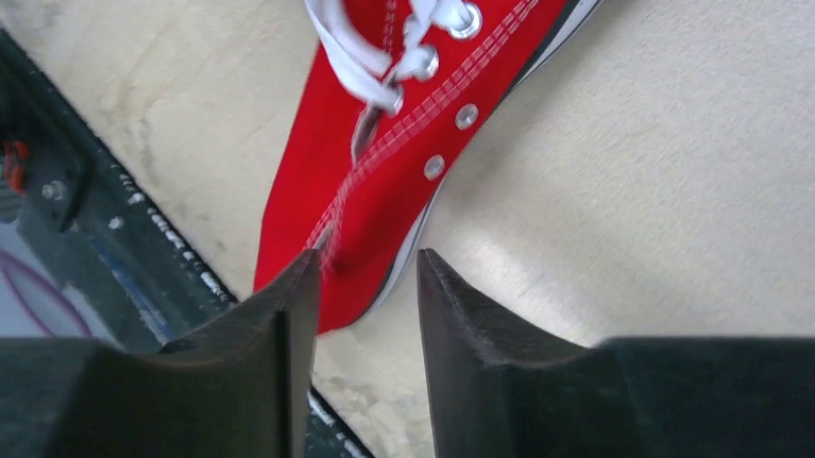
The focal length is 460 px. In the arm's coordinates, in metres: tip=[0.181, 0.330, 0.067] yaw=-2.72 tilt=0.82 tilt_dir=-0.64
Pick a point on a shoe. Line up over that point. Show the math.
Shoe: pixel (441, 21)
Going straight down, the gripper lands at: (397, 241)
Offset right in the image: about 0.022 m
Offset up in the image: about 0.071 m
Image right, in the arm's axes = (cos(yaw), sin(yaw)) = (cos(-2.72), sin(-2.72)) = (-0.912, -0.409)
Image up, in the arm's axes = (-sin(yaw), cos(yaw)) = (0.409, -0.912)
Move = offset right * image right + offset up * image up = 0.022 * (-0.912, -0.409) + 0.071 * (0.409, -0.912) = (0.009, -0.074) m
Goal = tip + move = (0.181, 0.330) + (0.009, -0.074) = (0.190, 0.256) m
Length of the move = sqrt(0.009^2 + (-0.074)^2) = 0.075 m
Lined up already (within 0.02 m)? 0.075 >= 0.02, so no
